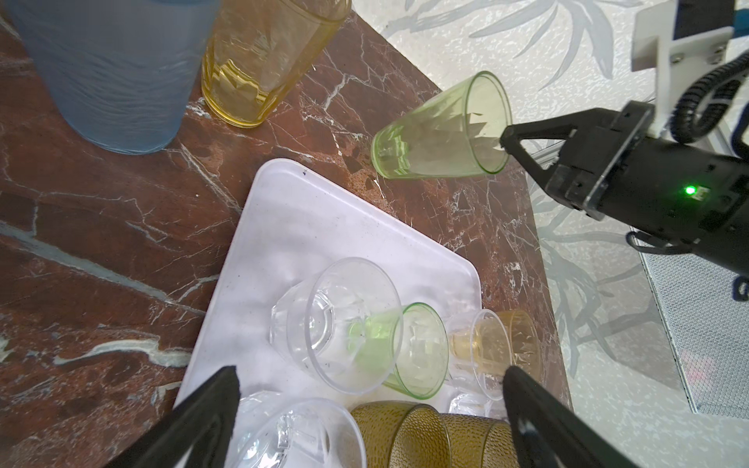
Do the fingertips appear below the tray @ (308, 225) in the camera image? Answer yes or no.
yes
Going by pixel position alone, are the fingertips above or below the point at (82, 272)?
below
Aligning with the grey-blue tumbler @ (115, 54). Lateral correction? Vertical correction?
left 11.7 centimetres; up 10.2 centimetres
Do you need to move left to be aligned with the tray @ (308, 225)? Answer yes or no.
yes
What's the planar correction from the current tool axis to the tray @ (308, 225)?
left 6.7 centimetres; down 3.0 centimetres
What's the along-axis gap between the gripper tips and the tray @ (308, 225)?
18.6 centimetres
